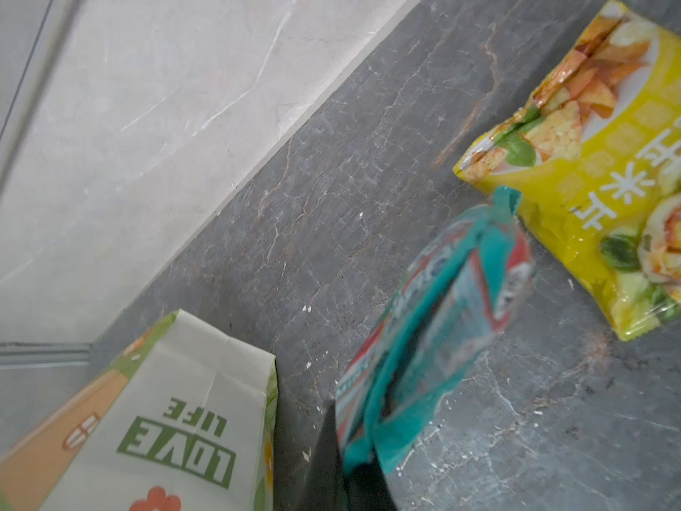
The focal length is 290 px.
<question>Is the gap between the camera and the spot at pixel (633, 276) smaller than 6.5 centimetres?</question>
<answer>No</answer>
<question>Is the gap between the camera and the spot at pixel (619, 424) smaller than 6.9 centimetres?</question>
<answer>No</answer>
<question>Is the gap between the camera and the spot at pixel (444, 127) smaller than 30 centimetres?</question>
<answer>Yes</answer>
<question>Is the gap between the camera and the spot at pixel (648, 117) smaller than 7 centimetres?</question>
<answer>No</answer>
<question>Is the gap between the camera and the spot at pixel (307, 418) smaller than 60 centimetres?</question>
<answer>Yes</answer>
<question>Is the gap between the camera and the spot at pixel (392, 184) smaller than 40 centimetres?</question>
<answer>Yes</answer>
